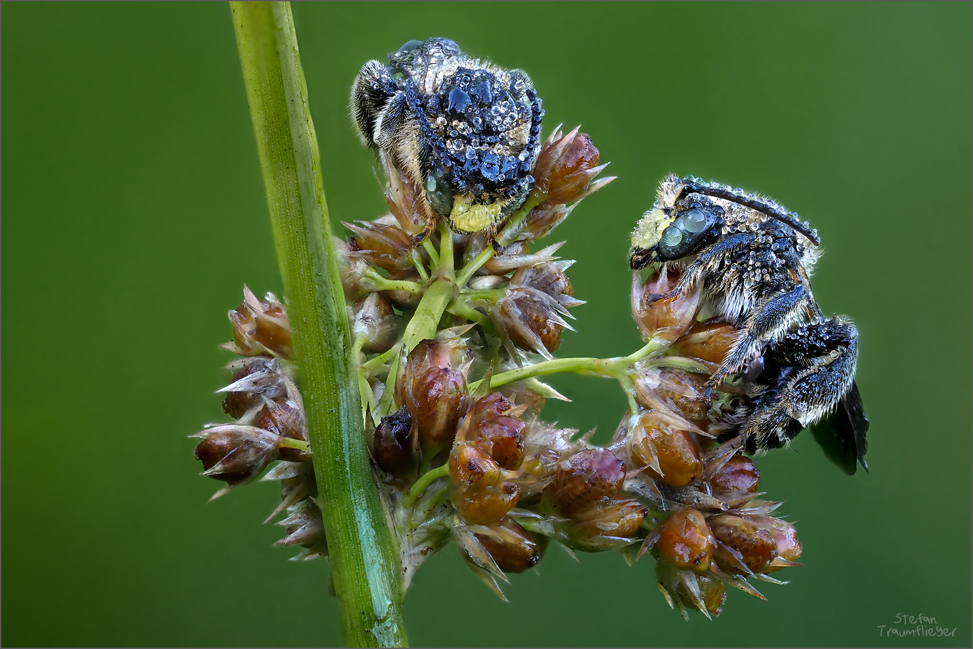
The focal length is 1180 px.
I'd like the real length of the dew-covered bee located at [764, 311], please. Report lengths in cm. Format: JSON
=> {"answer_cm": 1.3}
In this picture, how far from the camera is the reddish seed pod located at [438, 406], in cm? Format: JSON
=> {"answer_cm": 3.6}
